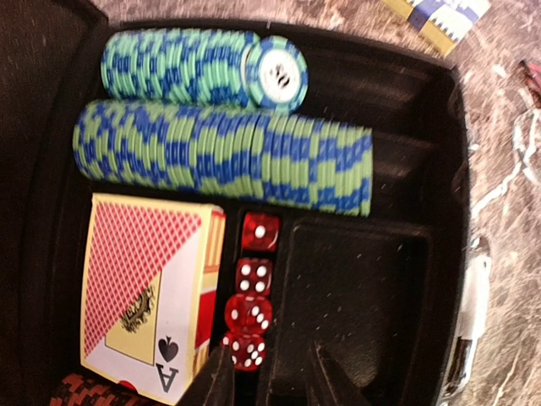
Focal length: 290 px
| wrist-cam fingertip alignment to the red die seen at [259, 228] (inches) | left: 0.2; up: 1.0 |
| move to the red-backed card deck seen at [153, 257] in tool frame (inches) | left: 1.9; up: 0.8; forward: 1.2 |
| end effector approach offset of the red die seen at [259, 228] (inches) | 2.0 |
